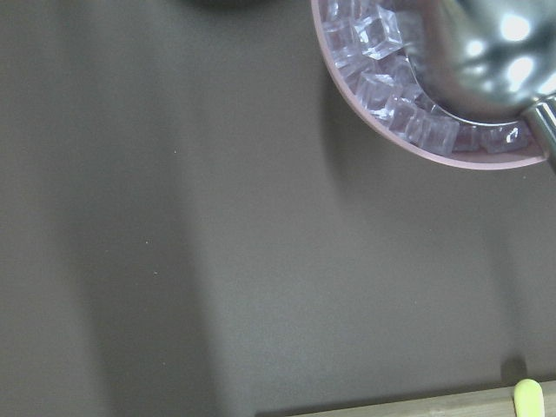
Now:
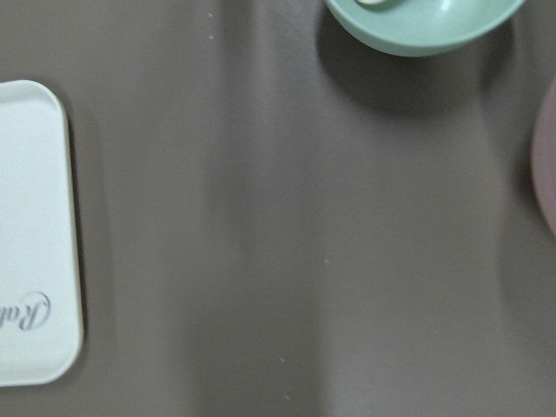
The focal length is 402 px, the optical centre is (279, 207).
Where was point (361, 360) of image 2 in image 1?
[218, 233]
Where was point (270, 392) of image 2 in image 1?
[144, 274]
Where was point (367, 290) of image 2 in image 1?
[215, 174]
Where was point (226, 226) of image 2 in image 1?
[79, 133]
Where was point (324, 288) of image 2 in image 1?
[178, 177]
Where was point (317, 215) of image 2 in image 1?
[162, 112]
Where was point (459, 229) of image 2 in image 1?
[286, 110]
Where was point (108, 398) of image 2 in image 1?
out of view
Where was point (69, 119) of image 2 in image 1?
out of view
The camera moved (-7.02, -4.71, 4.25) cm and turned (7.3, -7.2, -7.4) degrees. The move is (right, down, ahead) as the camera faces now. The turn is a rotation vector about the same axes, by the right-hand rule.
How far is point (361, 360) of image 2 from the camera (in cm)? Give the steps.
Match in image 1: (218, 233)
Lens distortion: small
Corrected for the turn = (218, 233) rotated by (-7.3, 7.2, 7.4) degrees = (262, 280)
Shift in x = 262 − 361 = -99 px
Pixels from centre = 262 − 279 = -17 px
Depth = (focal length × move right − pixels from centre × move ahead) ÷ shift = (402 × (-7.02) − (-17) × 4.25) ÷ (-99) = (-2822.04 − (-72.25)) ÷ (-99) = -2749.79 ÷ (-99) = 27.8 cm
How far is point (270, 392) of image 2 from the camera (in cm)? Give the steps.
Match in image 1: (144, 274)
Lens distortion: small
Corrected for the turn = (144, 274) rotated by (-7.3, 7.2, 7.4) degrees = (185, 310)
Shift in x = 185 − 270 = -85 px
Pixels from centre = 185 − 279 = -94 px
Depth = (focal length × move right − pixels from centre × move ahead) ÷ shift = (402 × (-7.02) − (-94) × 4.25) ÷ (-85) = (-2822.04 − (-399.5)) ÷ (-85) = -2422.54 ÷ (-85) = 28.5 cm
